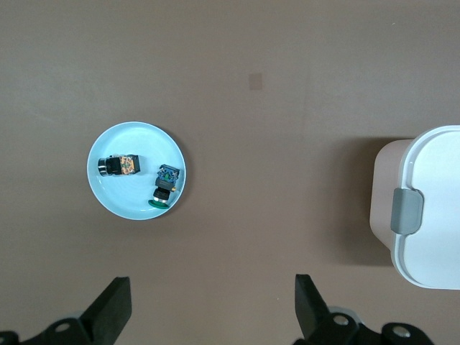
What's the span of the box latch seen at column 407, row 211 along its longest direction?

Estimated 6.5 centimetres.

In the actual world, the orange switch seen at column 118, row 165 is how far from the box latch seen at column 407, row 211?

I'd say 46.9 centimetres.

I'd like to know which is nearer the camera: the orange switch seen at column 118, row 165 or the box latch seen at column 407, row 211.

The box latch is in front.

